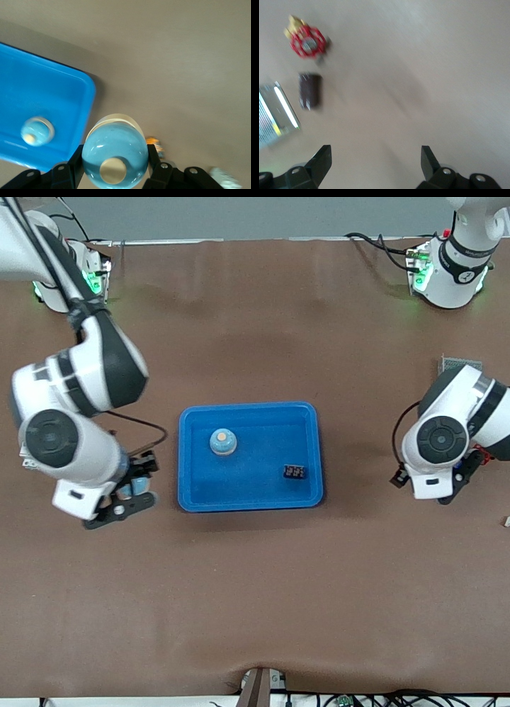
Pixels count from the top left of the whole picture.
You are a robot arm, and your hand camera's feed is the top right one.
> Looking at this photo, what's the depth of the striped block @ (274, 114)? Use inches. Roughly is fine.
~11 in
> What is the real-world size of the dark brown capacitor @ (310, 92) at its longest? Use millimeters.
~64 mm
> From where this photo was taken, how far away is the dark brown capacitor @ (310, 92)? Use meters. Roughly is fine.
~0.26 m
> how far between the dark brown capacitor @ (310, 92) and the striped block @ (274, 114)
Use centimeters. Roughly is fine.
~9 cm
